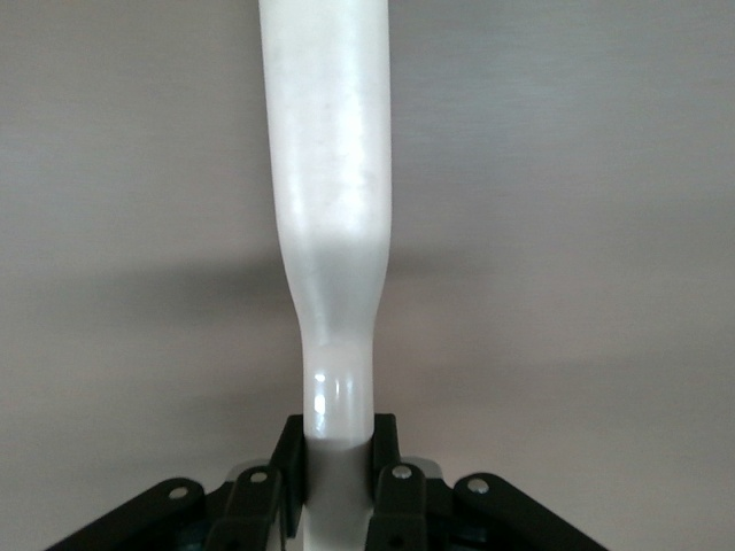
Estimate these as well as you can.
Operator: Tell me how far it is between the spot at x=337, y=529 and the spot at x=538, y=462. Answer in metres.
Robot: approx. 0.119 metres
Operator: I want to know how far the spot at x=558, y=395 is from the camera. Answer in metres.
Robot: approx. 0.210 metres
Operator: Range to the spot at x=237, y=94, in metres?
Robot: approx. 0.190 metres
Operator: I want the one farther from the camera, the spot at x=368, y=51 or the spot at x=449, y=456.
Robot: the spot at x=449, y=456
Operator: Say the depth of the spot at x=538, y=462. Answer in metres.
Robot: approx. 0.218 metres
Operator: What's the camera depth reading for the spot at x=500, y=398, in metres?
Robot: approx. 0.211 metres
